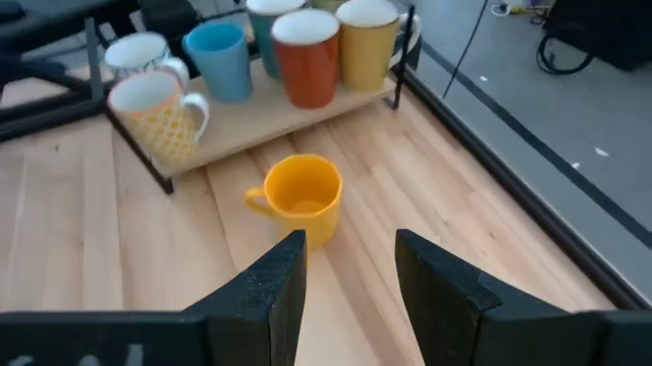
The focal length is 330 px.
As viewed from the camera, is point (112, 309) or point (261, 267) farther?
point (112, 309)

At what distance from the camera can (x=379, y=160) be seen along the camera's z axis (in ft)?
1.714

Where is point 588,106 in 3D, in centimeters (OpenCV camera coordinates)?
(140.4, -41.8, 174.5)

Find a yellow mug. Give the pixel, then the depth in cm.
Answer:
(369, 41), 46.5 cm

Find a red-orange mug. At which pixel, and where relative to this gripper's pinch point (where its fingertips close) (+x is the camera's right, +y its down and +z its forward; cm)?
(305, 53), offset (-3.5, -19.3, 33.1)

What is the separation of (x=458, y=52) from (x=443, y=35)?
8.37 inches

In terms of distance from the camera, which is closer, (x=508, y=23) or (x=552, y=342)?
(x=552, y=342)

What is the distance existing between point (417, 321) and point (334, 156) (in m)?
0.451

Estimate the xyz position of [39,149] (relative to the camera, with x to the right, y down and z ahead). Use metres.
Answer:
(-0.485, -0.060, 0.561)

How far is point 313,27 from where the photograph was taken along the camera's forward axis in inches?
17.76

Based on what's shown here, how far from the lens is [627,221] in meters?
1.342

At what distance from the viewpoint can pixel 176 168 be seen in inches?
18.35

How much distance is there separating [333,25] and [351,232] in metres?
0.283

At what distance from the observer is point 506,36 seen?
2.190 meters

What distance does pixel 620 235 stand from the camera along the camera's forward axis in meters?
1.308

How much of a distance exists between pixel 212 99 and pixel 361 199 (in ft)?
0.979

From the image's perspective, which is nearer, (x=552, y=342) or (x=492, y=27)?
(x=552, y=342)

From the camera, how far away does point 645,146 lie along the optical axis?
61.65 inches

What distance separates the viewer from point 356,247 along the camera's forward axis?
43.5cm

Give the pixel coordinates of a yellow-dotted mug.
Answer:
(163,110)
